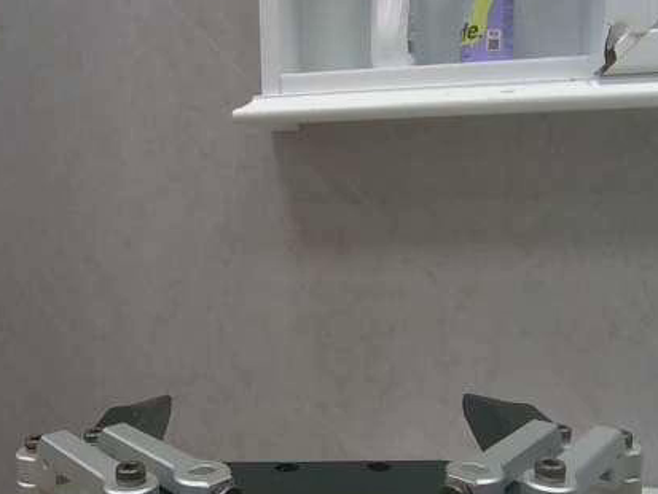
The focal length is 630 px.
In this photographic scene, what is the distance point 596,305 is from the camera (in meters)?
0.614

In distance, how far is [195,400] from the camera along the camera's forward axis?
27.54 inches

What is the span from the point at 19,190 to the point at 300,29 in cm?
37.5

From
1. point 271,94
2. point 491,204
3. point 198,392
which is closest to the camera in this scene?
point 271,94

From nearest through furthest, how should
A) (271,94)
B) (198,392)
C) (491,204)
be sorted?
(271,94) < (491,204) < (198,392)

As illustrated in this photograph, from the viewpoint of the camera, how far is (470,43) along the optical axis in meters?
0.535

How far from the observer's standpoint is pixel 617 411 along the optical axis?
0.622 metres

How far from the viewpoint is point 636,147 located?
59.1 cm

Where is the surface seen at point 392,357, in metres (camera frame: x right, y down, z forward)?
(0.066, 0.116, 0.654)

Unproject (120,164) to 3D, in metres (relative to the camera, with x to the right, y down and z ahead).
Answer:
(-0.233, -0.092, 0.683)

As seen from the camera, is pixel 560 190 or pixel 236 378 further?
pixel 236 378

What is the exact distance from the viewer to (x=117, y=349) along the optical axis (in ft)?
2.328

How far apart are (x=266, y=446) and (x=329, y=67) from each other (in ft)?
1.360

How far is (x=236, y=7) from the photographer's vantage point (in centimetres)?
64.1

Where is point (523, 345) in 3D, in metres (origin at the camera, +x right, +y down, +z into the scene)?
(0.192, 0.098, 0.630)

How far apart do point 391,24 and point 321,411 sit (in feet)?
1.305

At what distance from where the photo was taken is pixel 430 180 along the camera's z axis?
0.627 metres

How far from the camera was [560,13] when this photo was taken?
58.8cm

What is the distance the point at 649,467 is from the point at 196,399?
1.553 feet

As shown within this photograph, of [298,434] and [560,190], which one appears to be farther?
[298,434]

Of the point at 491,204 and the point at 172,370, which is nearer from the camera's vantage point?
the point at 491,204

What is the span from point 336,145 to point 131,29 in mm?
258

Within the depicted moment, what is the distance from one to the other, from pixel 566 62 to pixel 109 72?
0.462 m
